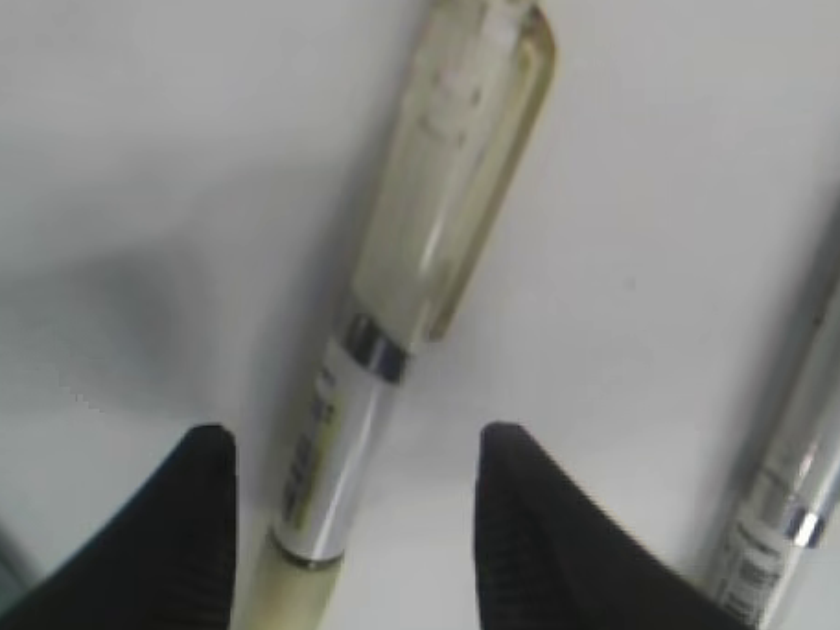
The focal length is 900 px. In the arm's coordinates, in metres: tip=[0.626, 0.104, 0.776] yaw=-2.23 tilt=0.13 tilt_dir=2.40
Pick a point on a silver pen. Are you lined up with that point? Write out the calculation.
Silver pen: at (829, 415)
Where the gripper would land: (358, 477)
Error right in the picture ≈ 0.062 m
Error up in the picture ≈ 0.009 m
Picture right, in the arm's axes = (cos(yaw), sin(yaw)) = (cos(-2.23), sin(-2.23)) = (-0.612, -0.790)
Picture up, in the arm's axes = (-sin(yaw), cos(yaw)) = (0.790, -0.612)
Move = error right * picture right + error up * picture up = 0.062 * (-0.612, -0.790) + 0.009 * (0.790, -0.612) = (-0.031, -0.054) m
Goal = tip + move = (0.626, 0.104) + (-0.031, -0.054) = (0.595, 0.050) m
Distance to move = sqrt((-0.031)^2 + (-0.054)^2) = 0.062 m
Lined up (within 0.02 m)? 0.062 >= 0.02, so no
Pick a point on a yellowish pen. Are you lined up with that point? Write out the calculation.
Yellowish pen: at (396, 341)
Where the gripper would land: (358, 477)
Error right in the picture ≈ 0.004 m
Error up in the picture ≈ 0.022 m
Picture right, in the arm's axes = (cos(yaw), sin(yaw)) = (cos(-2.23), sin(-2.23)) = (-0.612, -0.790)
Picture up, in the arm's axes = (-sin(yaw), cos(yaw)) = (0.790, -0.612)
Move = error right * picture right + error up * picture up = 0.004 * (-0.612, -0.790) + 0.022 * (0.790, -0.612) = (0.015, -0.017) m
Goal = tip + move = (0.626, 0.104) + (0.015, -0.017) = (0.641, 0.087) m
Distance to move = sqrt(0.015^2 + (-0.017)^2) = 0.023 m
Lined up (within 0.02 m)? 0.023 >= 0.02, so no
